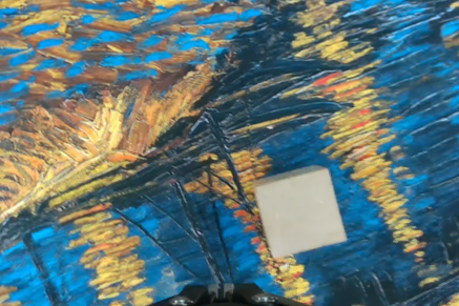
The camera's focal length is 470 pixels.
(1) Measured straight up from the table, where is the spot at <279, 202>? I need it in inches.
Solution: Its height is 2.3 in.
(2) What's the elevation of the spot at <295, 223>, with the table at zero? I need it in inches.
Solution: Its height is 2.3 in.
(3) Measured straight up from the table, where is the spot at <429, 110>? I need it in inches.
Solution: It's 0.0 in up.
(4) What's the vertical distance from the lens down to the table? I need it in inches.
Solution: It's 16.7 in up.
